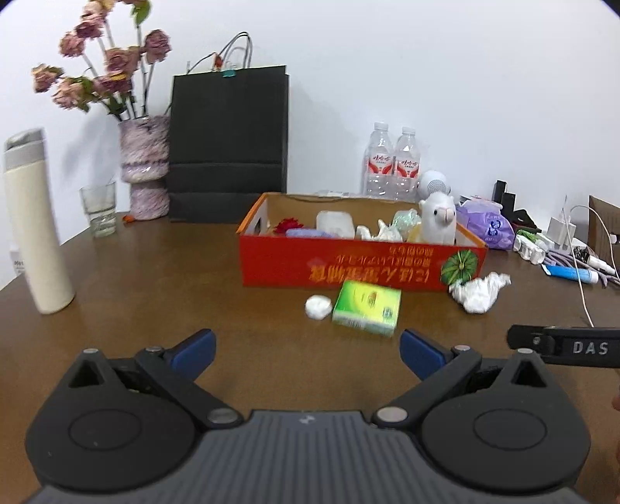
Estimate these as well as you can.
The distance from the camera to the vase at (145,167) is fifty-four centimetres.
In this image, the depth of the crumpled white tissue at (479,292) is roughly thirty-two centimetres.
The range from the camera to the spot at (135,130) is forty-nine centimetres.
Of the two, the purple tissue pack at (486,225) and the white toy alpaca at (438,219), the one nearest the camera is the white toy alpaca.
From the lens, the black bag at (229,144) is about fifty-three centimetres away.
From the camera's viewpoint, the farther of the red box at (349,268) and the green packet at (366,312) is the red box.
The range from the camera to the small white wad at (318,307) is thirty-one centimetres.
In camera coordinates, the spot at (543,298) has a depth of thirty-five centimetres.
